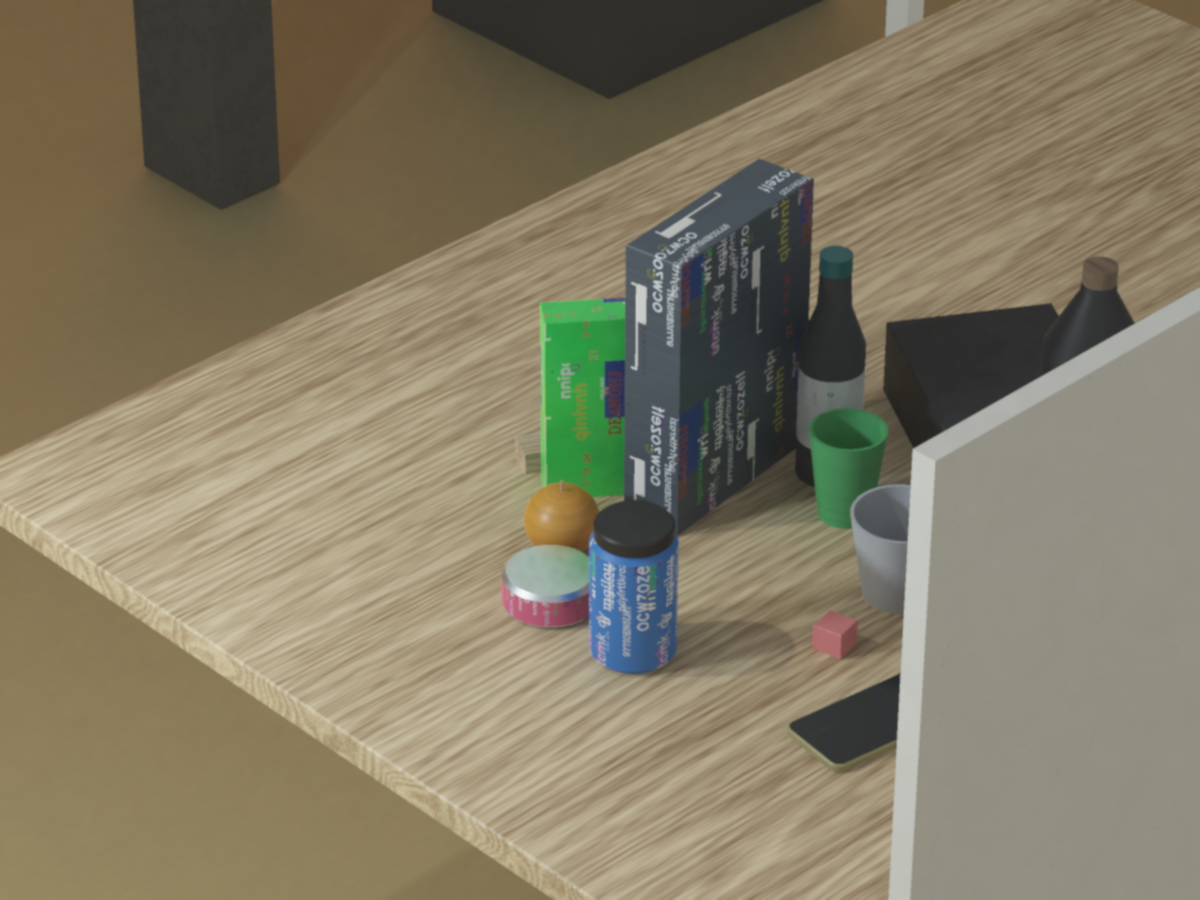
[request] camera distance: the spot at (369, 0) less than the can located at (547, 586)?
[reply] no
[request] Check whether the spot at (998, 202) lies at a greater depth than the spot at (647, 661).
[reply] yes
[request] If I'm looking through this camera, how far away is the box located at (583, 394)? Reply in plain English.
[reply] It's about 11.8ft away.
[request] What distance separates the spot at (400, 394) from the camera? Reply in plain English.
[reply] The camera is 12.5ft from the spot at (400, 394).
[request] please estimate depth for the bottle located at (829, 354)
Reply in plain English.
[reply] The camera is 11.8ft from the bottle located at (829, 354).
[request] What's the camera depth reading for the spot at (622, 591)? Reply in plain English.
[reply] Looks like 11.1ft.
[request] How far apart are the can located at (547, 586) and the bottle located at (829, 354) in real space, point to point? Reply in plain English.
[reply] Best guess: 1.1ft.
